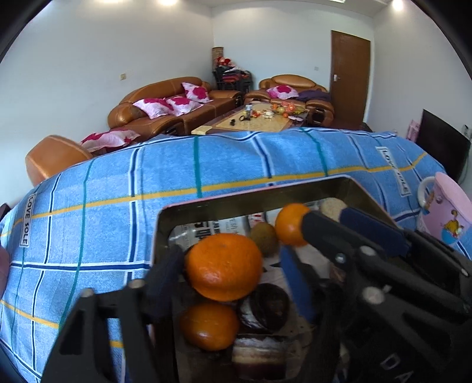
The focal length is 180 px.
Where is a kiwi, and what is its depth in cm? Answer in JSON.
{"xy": [262, 234], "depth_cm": 14.9}
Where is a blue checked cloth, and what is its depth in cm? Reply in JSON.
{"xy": [87, 230], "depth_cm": 16.7}
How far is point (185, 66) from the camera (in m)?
2.558
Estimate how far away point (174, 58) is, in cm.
225.9
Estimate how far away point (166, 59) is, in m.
2.146
